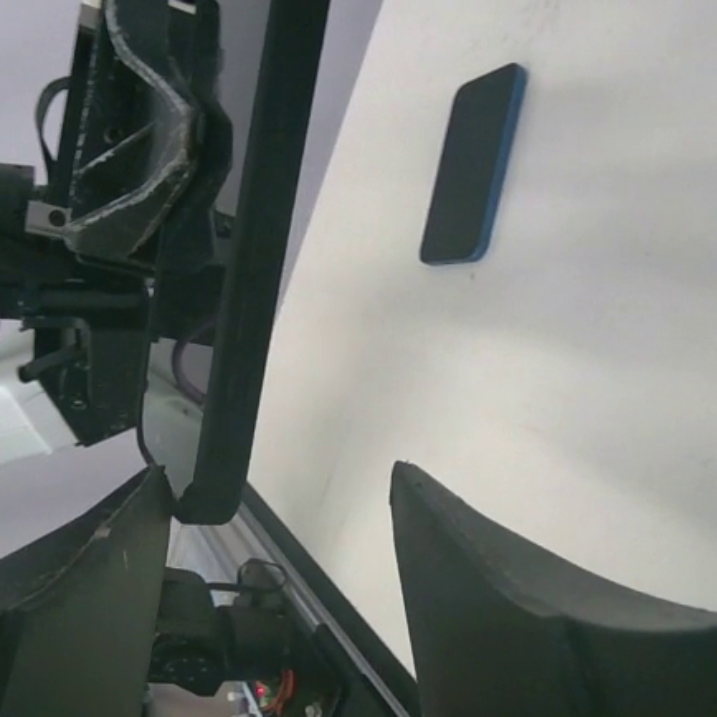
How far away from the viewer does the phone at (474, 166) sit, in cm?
47.7 centimetres

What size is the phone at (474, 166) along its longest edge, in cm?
14.5 centimetres

